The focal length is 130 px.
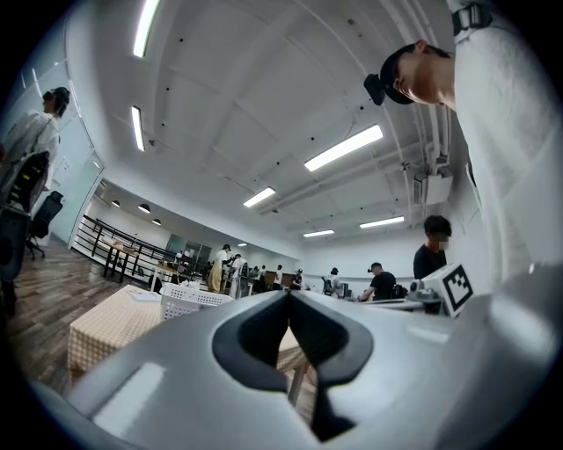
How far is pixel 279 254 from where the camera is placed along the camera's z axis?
18.552 feet

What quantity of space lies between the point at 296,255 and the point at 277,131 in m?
4.75

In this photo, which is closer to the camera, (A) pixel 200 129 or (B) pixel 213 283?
(A) pixel 200 129

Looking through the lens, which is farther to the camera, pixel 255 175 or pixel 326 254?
pixel 326 254

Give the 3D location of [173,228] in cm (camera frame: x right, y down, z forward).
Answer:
(-516.4, 20.4, 517.5)

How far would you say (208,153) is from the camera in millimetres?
2883

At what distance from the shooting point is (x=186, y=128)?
2.21m

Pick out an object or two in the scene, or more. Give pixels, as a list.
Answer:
- basket [189,301]

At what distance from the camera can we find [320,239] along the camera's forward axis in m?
5.57

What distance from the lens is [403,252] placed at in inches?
137.63

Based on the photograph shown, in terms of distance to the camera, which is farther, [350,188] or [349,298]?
[349,298]

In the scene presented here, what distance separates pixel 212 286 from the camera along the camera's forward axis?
2.84 m

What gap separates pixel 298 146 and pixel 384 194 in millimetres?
2442

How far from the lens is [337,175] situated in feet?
8.88

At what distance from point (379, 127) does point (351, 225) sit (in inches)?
143.55

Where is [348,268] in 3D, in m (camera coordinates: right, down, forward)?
(2.385, 1.625, 4.489)

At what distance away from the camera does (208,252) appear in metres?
5.84

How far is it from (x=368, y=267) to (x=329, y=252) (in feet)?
5.20
